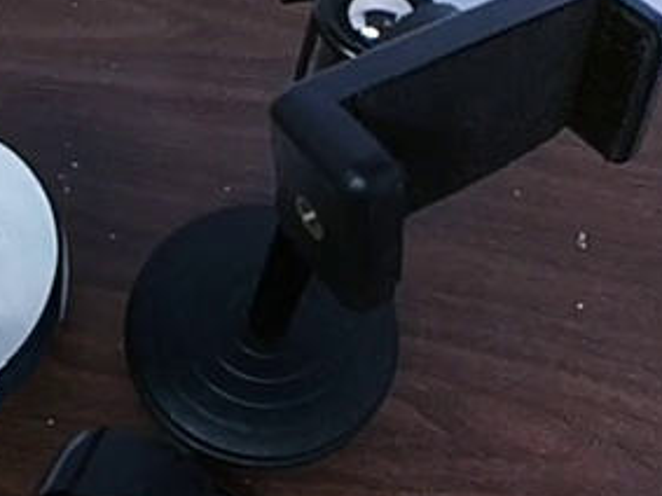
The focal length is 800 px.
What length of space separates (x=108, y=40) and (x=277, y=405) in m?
0.20

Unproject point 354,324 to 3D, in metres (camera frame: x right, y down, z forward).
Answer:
(0.009, 0.031, 0.320)

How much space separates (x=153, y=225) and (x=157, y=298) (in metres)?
0.04

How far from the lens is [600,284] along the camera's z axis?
0.38 metres

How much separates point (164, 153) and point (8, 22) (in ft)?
0.38

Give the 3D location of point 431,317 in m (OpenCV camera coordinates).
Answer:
(0.044, 0.030, 0.348)

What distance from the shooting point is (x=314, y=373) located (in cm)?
30.8

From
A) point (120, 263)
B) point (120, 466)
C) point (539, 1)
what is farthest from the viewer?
point (120, 263)

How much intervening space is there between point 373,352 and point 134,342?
0.10 m

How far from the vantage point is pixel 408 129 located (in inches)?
4.96

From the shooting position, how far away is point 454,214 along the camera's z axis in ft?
1.23

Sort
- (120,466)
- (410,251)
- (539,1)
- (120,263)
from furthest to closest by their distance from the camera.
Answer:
(410,251) > (120,263) > (539,1) > (120,466)

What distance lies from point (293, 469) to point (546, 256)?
16.1 cm

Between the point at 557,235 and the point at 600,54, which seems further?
the point at 557,235

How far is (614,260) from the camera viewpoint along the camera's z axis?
15.11 inches

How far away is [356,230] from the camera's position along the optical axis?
0.12 metres

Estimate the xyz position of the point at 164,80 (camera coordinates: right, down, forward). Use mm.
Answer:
(-79, -82, 374)

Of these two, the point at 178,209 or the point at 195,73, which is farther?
the point at 195,73

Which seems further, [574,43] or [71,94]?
[71,94]

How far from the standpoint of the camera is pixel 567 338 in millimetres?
359

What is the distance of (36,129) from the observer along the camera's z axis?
349 millimetres

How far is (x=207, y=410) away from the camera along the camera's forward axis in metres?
0.29
